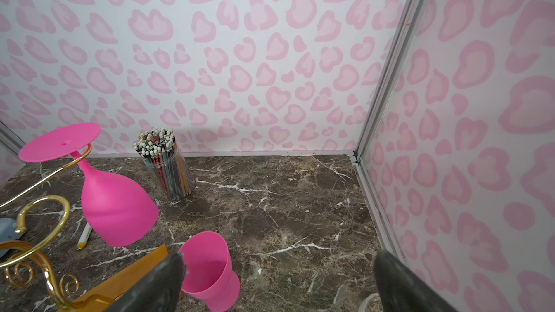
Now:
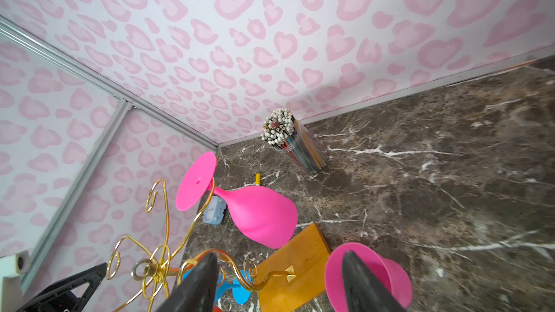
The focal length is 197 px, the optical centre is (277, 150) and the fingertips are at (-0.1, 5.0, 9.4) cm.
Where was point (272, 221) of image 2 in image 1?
[131, 209]
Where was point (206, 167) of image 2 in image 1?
[82, 132]
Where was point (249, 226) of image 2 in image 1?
[105, 209]
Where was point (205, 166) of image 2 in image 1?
[81, 130]
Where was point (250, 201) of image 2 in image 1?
[113, 185]
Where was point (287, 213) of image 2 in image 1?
[149, 207]
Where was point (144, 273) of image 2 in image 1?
out of view
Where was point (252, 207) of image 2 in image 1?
[114, 191]
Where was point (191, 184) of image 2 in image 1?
[52, 145]
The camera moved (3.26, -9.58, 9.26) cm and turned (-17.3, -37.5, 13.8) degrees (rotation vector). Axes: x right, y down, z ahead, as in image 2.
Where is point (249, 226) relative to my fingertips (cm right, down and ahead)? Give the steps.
In image 1: (105, 209)
Lens distortion: small
With the camera's turn undone = (105, 209) rotated by (17.3, 37.5, -13.8) degrees = (274, 155)
Parallax in y = 155 − 226 = -71 px
Pixels from centre = 155 − 150 = 5 px
Depth = (focal length × move down − pixels from centre × move ahead) / parallax = (197 × (-9.58) − 5 × 9.26) / (-71) = (-1887.26 − 46.3) / (-71) = -1933.56 / (-71) = 27.2 cm
Right of the camera ≈ -3.9 cm
Down from the camera ≈ 9.8 cm
From the fingertips = (right, down, depth) − fingertips = (-3.9, 9.8, 27.2) − (-0.1, 5.0, 9.4) = (-3.8, 4.8, 17.8) cm
Between the fingers? no
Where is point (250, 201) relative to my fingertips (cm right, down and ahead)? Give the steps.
In image 1: (113, 185)
Lens distortion: small
With the camera's turn undone = (113, 185) rotated by (17.3, 37.5, -13.8) degrees = (273, 138)
Parallax in y = 138 − 201 = -63 px
Pixels from centre = 138 − 150 = -12 px
Depth = (focal length × move down − pixels from centre × move ahead) / parallax = (197 × (-9.58) − (-12) × 9.26) / (-63) = (-1887.26 − (-111.12)) / (-63) = -1776.14 / (-63) = 28.2 cm
Right of the camera ≈ -4.0 cm
Down from the camera ≈ 6.9 cm
From the fingertips = (right, down, depth) − fingertips = (-4.0, 6.9, 28.2) − (-0.1, 5.0, 9.4) = (-3.9, 1.9, 18.8) cm
Between the fingers? no
